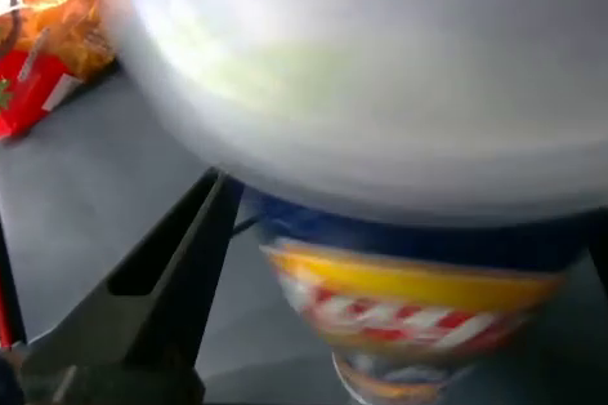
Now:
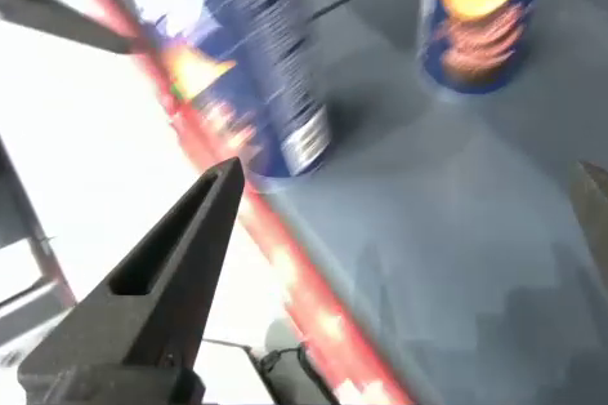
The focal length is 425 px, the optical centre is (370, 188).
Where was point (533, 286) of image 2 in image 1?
out of view
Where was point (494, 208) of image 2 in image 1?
out of view
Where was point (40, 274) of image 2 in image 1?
out of view
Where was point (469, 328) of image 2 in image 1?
out of view
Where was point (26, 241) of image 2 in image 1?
out of view
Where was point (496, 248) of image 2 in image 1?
out of view
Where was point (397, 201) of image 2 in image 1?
out of view
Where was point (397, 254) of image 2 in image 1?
out of view
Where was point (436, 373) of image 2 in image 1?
out of view
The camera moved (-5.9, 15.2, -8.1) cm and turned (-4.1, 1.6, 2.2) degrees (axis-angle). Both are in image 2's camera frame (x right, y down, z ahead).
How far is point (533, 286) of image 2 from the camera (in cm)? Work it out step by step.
In image 1: out of view, so can't triangulate
Depth by eye ≈ 22.2 cm
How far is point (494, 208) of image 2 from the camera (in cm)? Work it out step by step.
In image 1: out of view, so can't triangulate
Depth by eye ≈ 24.5 cm
